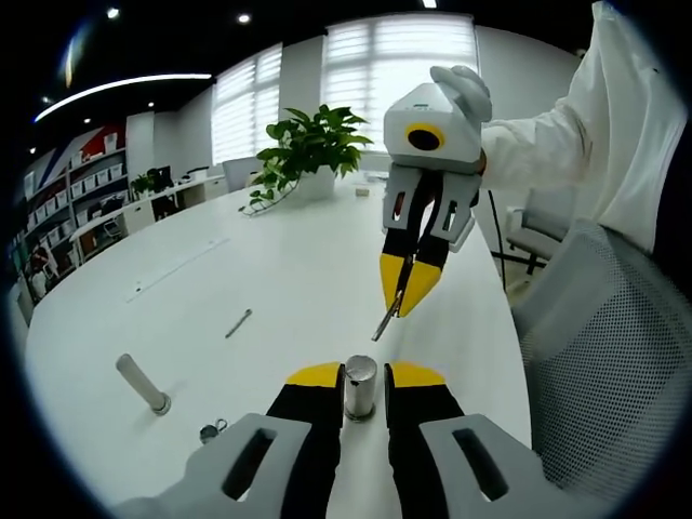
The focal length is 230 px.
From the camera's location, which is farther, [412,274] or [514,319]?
[514,319]

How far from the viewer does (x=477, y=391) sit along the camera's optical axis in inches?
6.64

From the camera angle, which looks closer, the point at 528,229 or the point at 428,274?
the point at 428,274

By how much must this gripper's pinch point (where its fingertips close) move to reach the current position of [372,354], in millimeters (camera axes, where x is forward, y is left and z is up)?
(100, -7, -30)

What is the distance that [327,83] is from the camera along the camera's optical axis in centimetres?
206.6

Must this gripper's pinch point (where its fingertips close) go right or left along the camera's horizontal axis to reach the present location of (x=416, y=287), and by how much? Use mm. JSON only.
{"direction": "right", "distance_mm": 38}

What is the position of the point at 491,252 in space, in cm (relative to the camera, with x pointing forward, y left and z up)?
(226.6, -143.8, 13.6)

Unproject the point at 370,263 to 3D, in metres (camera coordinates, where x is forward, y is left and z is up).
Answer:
(0.384, -0.015, 0.002)

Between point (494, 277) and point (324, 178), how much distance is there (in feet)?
2.098

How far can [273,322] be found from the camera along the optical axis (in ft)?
0.817

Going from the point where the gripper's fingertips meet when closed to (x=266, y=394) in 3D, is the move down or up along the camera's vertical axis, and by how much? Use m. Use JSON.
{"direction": "down", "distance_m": 0.054}

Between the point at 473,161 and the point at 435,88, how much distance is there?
62mm

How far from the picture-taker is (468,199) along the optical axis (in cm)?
16.3

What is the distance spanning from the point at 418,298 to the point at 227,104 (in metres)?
4.252

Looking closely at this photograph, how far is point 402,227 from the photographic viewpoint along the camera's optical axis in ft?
0.598

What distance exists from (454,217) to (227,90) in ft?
14.275

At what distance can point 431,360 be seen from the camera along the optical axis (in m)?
0.207

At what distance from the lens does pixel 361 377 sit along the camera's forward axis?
12.1cm

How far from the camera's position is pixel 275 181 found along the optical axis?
26.72 inches

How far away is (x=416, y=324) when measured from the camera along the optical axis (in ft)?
0.831

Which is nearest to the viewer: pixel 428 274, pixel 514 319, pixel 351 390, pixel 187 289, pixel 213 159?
pixel 351 390

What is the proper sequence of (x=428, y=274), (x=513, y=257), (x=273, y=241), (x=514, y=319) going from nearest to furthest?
(x=428, y=274) → (x=514, y=319) → (x=273, y=241) → (x=513, y=257)

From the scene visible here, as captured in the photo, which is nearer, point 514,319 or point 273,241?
point 514,319

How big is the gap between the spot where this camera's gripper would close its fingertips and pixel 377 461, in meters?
0.082

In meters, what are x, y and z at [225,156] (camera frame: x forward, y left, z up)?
(3.027, 2.263, 1.802)

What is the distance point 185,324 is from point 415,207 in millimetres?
303

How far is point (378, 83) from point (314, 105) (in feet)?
2.623
